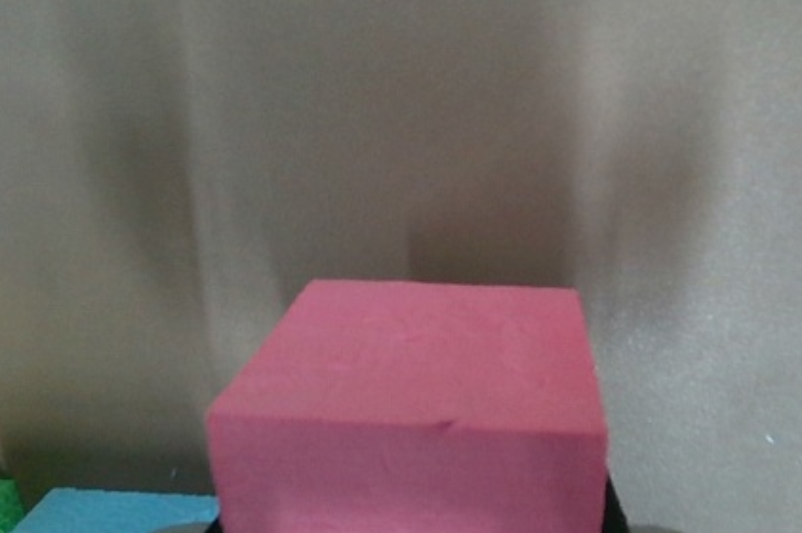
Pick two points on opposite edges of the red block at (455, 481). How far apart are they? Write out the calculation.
True size ~ 5.9 cm
Opposite edges: (216, 481), (604, 481)
Size in the image = 604 - 216 = 388 px
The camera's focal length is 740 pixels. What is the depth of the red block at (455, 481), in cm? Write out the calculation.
Depth = focal length * true size / size in the image = 740 * 5.9 / 388 = 11.3 cm
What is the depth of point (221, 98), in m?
0.169
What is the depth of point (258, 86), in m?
0.167
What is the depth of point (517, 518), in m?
0.110
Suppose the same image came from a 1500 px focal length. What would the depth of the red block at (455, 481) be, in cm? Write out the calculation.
Depth = focal length * true size / size in the image = 1500 * 5.9 / 388 = 22.8 cm
